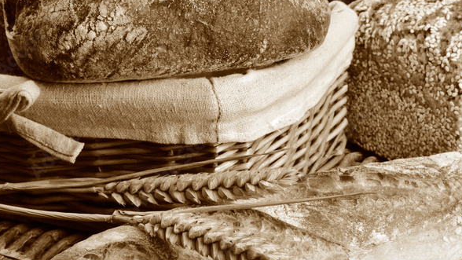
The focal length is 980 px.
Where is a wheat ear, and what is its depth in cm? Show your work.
Position in the image: (199, 186)
Opposite edges: (101, 194), (298, 178)
Size in the image = sqrt((298 - 101)^2 + (194 - 178)^2) = 198 px
Real size: about 9.1 cm
Depth = focal length * real size / size in the image = 980 * 9.1 / 198 = 45.0 cm
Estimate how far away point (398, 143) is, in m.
0.663
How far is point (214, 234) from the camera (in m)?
0.427
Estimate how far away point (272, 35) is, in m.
0.509
